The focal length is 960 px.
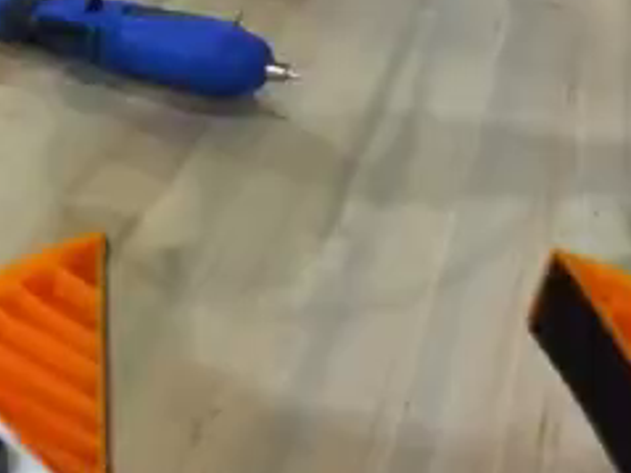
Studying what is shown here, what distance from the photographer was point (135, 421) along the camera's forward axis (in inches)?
14.79

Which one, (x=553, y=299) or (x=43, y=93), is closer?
(x=553, y=299)

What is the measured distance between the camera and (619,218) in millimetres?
560

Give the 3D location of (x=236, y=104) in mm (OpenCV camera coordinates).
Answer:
(-49, -82, 599)

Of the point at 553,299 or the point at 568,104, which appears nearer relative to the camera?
the point at 553,299

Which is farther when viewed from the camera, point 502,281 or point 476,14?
point 476,14

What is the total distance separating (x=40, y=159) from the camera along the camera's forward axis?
514 millimetres

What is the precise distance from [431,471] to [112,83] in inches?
12.93

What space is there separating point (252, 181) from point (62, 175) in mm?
104

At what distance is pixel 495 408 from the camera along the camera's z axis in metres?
0.423

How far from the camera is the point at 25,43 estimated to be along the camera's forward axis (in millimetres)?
624

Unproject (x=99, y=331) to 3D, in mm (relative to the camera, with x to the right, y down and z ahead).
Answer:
(-37, 17, 164)

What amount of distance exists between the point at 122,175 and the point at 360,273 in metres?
0.138

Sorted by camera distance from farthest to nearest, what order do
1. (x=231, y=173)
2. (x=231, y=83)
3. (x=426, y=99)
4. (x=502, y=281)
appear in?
(x=426, y=99) → (x=231, y=83) → (x=231, y=173) → (x=502, y=281)

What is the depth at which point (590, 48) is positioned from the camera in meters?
0.745

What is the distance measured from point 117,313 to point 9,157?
0.464ft

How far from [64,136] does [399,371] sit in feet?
0.781

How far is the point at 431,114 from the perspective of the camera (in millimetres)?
626

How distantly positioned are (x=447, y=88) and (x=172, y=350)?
1.053 feet

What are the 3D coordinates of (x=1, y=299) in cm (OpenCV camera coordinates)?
(-5.5, 1.1, 16.2)

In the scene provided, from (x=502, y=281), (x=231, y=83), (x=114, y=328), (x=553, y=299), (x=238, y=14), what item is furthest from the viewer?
(x=238, y=14)

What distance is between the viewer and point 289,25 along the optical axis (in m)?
0.707

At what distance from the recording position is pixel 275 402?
39.9 centimetres
